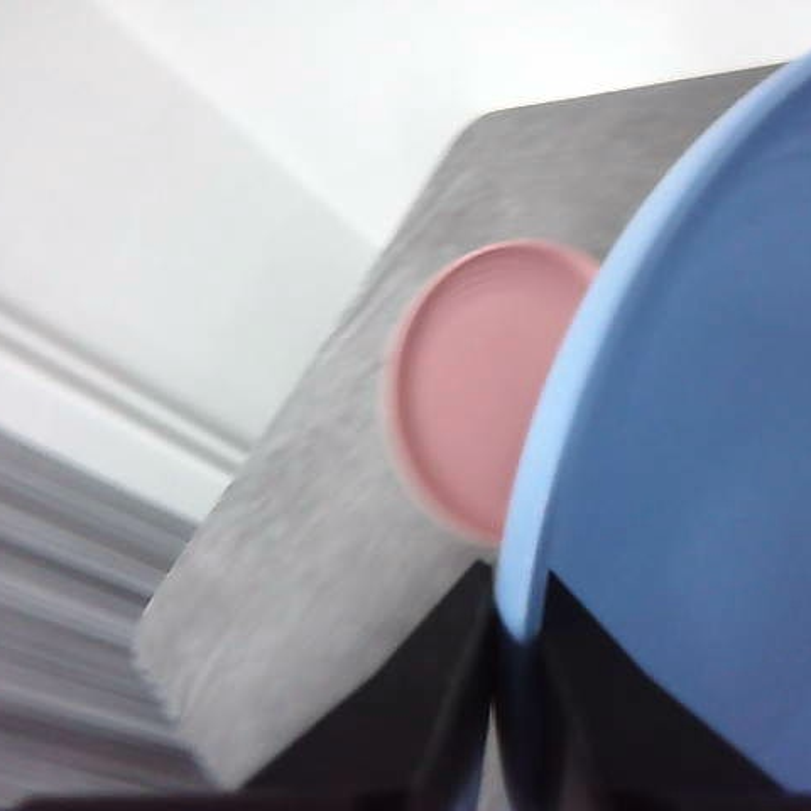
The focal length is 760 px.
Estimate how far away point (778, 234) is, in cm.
14.4
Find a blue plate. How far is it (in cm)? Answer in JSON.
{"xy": [774, 480], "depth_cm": 16.4}
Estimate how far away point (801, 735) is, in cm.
18.6
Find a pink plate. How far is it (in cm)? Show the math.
Position in the image: (478, 337)
Edges: (423, 502), (518, 240)
Apparent size = sqrt((518 - 423)^2 + (502 - 240)^2) = 279 px
True size ≈ 17.4 cm
Distance from the camera = focal length * true size / apparent size = 760 * 17.4 / 279 = 47.4 cm
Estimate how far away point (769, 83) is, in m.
0.12
